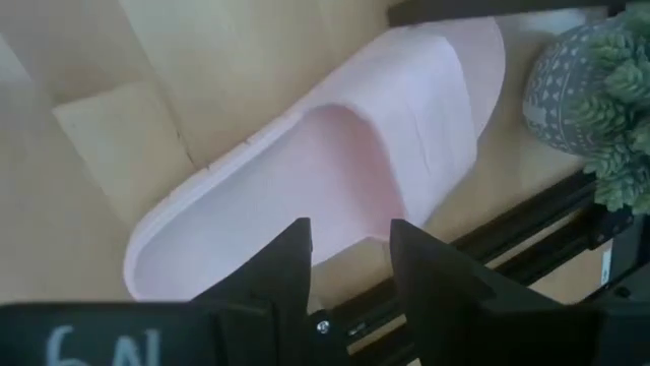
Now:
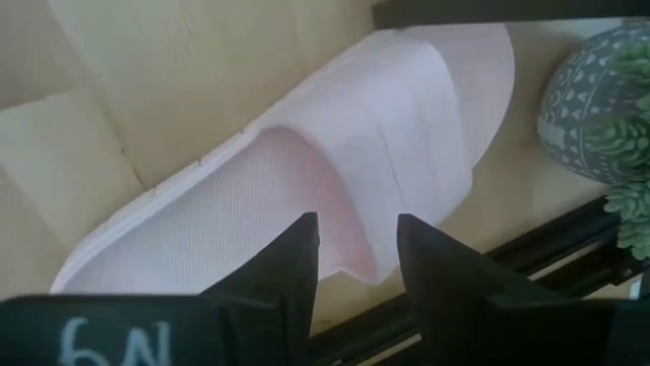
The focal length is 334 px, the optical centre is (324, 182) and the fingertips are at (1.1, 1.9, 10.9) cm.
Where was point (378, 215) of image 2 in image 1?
[410, 178]
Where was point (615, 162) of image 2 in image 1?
[589, 133]
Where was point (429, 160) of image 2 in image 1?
[446, 132]
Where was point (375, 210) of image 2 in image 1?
[408, 173]
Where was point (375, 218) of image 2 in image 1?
[407, 180]
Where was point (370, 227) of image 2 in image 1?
[404, 189]
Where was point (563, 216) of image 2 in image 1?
[546, 189]
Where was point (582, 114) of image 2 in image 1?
[560, 96]
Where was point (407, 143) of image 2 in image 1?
[430, 118]
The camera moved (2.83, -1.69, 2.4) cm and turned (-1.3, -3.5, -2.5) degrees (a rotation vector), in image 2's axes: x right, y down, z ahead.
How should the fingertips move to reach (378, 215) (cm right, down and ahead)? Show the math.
Match in image 1: (410, 178)
Lens distortion: small
Without the rotation = (410, 178) rotated by (1.3, 3.5, 2.5) degrees = (432, 175)
Parallax in x = 432 - 378 = 54 px
Pixels from centre = 432 - 324 = 108 px
Depth = (focal length · move right - pixels from centre · move ahead) / parallax = (334 · 2.83 - 108 · 2.4) / 54 = (945.22 - 259.2) / 54 = 686.02 / 54 = 12.7 cm
Right of the camera = (x - centre x) · depth / focal length = (378 - 324) · 12.7 / 334 = 2.1 cm
Down from the camera = (y - centre y) · depth / focal length = (215 - 182) · 12.7 / 334 = 1.3 cm
From the fingertips = (right, down, depth) - fingertips = (2.1, 1.3, 12.7) - (1.1, 1.9, 10.9) = (1.0, -0.6, 1.8) cm
Between the fingers? no
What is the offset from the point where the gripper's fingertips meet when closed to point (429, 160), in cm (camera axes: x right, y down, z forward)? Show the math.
Match in image 1: (446, 132)
Lens distortion: small
Without the rotation = (446, 132) rotated by (1.3, 3.5, 2.5) degrees = (472, 129)
Parallax in x = 472 - 429 = 43 px
Pixels from centre = 472 - 324 = 148 px
Depth = (focal length · move right - pixels from centre · move ahead) / parallax = (334 · 2.83 - 148 · 2.4) / 43 = (945.22 - 355.2) / 43 = 590.02 / 43 = 13.7 cm
Right of the camera = (x - centre x) · depth / focal length = (429 - 324) · 13.7 / 334 = 4.3 cm
Down from the camera = (y - centre y) · depth / focal length = (160 - 182) · 13.7 / 334 = -0.9 cm
From the fingertips = (right, down, depth) - fingertips = (4.3, -0.9, 13.7) - (1.1, 1.9, 10.9) = (3.2, -2.8, 2.8) cm
Between the fingers? no
